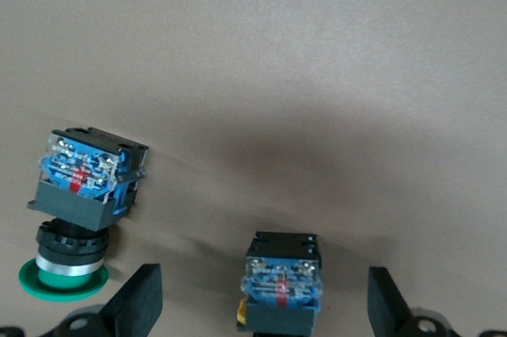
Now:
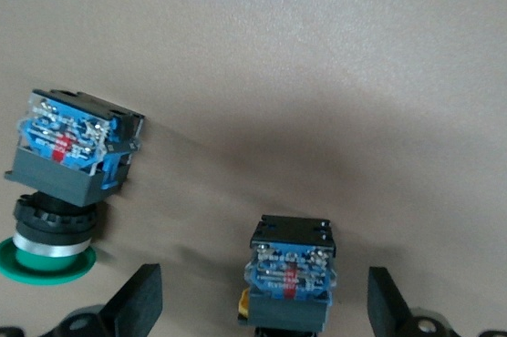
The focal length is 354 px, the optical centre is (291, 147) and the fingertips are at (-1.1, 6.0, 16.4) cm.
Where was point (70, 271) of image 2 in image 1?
[86, 288]
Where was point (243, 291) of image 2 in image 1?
[241, 300]
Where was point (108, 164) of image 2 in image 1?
[118, 192]
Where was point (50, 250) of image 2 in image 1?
[69, 269]
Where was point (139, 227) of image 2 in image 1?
[146, 245]
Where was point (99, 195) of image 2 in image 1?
[111, 219]
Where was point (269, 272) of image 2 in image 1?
[263, 283]
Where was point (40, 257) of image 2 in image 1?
[60, 276]
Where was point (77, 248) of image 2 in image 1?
[92, 267]
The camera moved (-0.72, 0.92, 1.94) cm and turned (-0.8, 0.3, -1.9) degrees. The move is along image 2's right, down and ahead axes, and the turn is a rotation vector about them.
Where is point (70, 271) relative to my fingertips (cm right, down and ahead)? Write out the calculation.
In image 1: (86, 288)
Lens distortion: small, but the parallax is too slight for a reliable depth
Depth: about 15.2 cm
Right of the camera = (x - centre x) * depth / focal length = (70 - 291) * 15.2 / 354 = -9.5 cm
Down from the camera = (y - centre y) * depth / focal length = (271 - 147) * 15.2 / 354 = 5.3 cm
Offset = (right, down, depth) - fingertips = (-9.5, 5.3, 15.2) - (-1.1, 6.0, 16.4) = (-8.4, -0.7, -1.2) cm
Would the fingertips close on that exact spot? no
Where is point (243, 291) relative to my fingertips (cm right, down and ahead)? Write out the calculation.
In image 1: (241, 300)
Lens distortion: small
With the camera's turn undone = (241, 300) rotated by (0.8, -0.3, 1.9) degrees = (234, 293)
Parallax in x = 234 - 243 = -9 px, too small to triangulate
Depth: about 15.8 cm
Right of the camera = (x - centre x) * depth / focal length = (243 - 291) * 15.8 / 354 = -2.1 cm
Down from the camera = (y - centre y) * depth / focal length = (291 - 147) * 15.8 / 354 = 6.4 cm
Offset = (right, down, depth) - fingertips = (-2.1, 6.4, 15.8) - (-1.1, 6.0, 16.4) = (-1.0, 0.4, -0.6) cm
Would the fingertips close on that exact spot? yes
